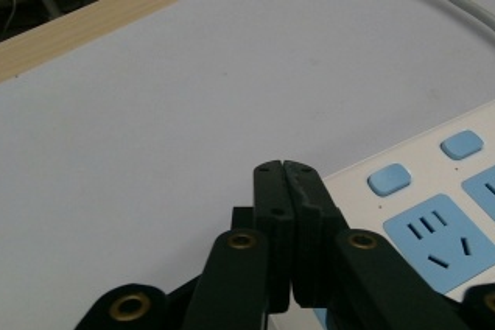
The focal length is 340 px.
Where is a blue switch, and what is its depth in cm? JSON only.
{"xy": [389, 179], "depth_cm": 15.1}
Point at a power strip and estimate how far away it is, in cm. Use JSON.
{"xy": [472, 195], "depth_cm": 14.6}
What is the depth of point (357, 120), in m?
0.211
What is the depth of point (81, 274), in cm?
16.9
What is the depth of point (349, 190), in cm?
15.1
